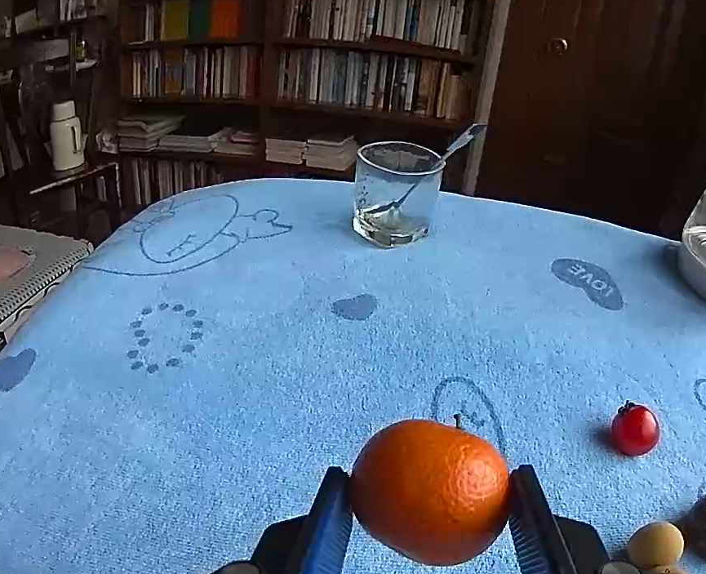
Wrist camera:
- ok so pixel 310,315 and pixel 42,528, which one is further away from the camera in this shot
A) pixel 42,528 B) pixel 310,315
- B)
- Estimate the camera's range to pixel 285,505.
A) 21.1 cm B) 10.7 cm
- A)
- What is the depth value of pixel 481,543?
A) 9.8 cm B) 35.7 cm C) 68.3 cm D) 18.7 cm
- A)
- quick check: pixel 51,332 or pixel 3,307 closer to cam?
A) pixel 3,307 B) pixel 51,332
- B)
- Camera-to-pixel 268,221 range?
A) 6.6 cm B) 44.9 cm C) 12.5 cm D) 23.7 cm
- B)
